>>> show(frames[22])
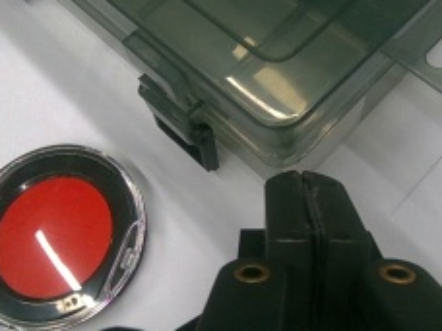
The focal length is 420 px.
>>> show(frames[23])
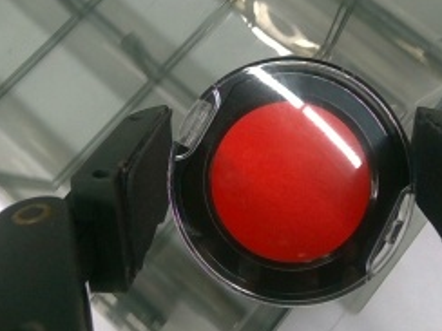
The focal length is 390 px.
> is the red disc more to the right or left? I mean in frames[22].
left
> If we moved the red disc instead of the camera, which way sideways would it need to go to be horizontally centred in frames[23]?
left
